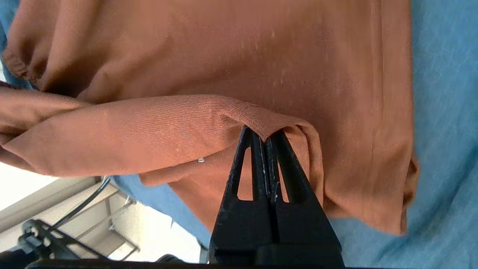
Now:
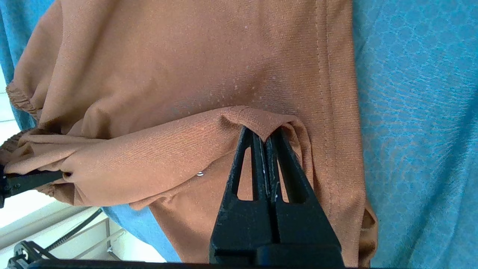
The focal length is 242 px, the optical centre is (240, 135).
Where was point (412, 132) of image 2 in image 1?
[466, 74]
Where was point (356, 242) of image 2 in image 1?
[402, 188]
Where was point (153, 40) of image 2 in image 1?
out of view
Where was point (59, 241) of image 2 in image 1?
[63, 220]
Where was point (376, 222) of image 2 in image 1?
[418, 170]
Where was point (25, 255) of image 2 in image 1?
[34, 233]
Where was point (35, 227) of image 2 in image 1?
[37, 208]
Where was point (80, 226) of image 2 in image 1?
[82, 205]
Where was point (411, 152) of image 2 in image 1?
[462, 96]
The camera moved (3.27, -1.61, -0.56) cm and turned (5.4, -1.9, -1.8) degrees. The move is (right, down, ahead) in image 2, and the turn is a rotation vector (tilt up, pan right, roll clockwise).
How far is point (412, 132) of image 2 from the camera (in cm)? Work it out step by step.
Match in image 1: (466, 74)
Lens distortion: small
Corrected for the turn = (466, 74) rotated by (-5.4, 1.9, 1.8) degrees = (479, 103)
Shift in x = 479 − 412 = 67 px
Pixels from centre = 479 − 240 = 239 px
Depth = (focal length × move right − pixels from centre × move ahead) / shift = (242 × 3.27 − 239 × (-0.56)) / 67 = (791.34 − (-133.84)) / 67 = 925.18 / 67 = 13.8 cm
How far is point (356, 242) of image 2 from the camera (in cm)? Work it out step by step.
Match in image 1: (402, 188)
Lens distortion: small
Corrected for the turn = (402, 188) rotated by (-5.4, 1.9, 1.8) degrees = (416, 220)
Shift in x = 416 − 356 = 60 px
Pixels from centre = 416 − 240 = 176 px
Depth = (focal length × move right − pixels from centre × move ahead) / shift = (242 × 3.27 − 176 × (-0.56)) / 60 = (791.34 − (-98.56)) / 60 = 889.9 / 60 = 14.8 cm
